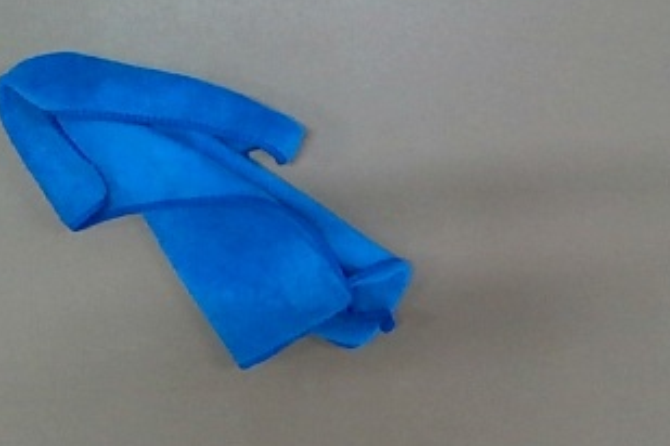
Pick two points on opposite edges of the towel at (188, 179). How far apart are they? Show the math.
True span: about 27.3 cm
Edges: (36, 56), (378, 332)
Span in pixels = sqrt((378 - 36)^2 + (332 - 56)^2) = 439 px
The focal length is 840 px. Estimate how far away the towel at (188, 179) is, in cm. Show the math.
Depth = focal length * true span / span in pixels = 840 * 27.3 / 439 = 52.2 cm
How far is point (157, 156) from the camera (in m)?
0.51
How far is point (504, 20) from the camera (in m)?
0.53
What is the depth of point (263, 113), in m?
0.52
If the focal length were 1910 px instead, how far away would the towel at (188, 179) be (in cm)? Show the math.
Depth = focal length * true span / span in pixels = 1910 * 27.3 / 439 = 118.8 cm
